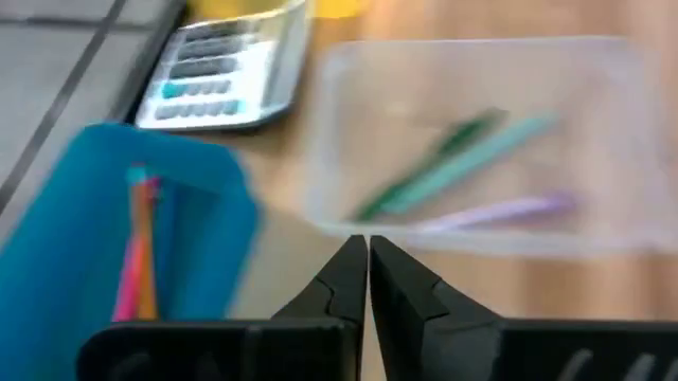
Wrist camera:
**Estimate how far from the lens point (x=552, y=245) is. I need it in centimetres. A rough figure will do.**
22 centimetres.

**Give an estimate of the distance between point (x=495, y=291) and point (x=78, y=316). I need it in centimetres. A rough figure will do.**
27 centimetres.

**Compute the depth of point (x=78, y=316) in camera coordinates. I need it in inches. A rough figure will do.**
9 inches.

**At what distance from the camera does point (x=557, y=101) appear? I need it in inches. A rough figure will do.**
10 inches.

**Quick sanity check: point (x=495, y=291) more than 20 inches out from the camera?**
No.

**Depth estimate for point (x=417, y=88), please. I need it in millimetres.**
279 millimetres.

